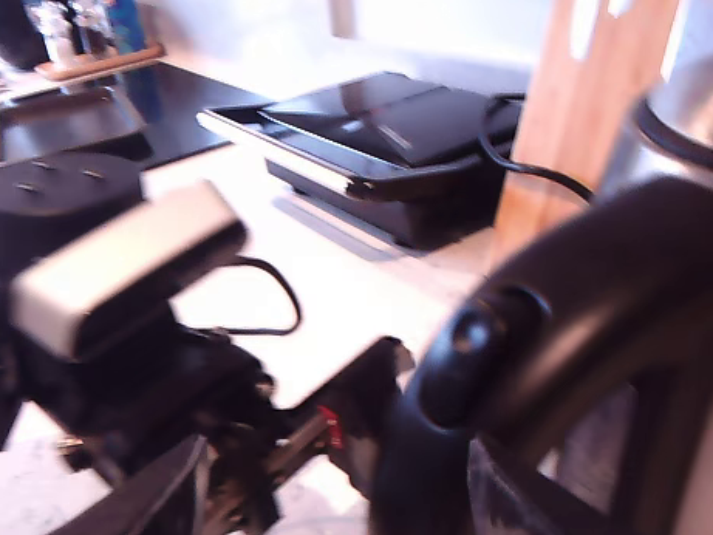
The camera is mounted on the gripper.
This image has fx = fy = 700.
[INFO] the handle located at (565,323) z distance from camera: 0.14 m
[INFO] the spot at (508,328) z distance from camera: 0.14 m
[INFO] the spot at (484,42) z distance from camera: 0.72 m
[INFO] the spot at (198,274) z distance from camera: 0.22 m
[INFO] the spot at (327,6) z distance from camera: 0.88 m
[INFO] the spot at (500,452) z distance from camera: 0.12 m
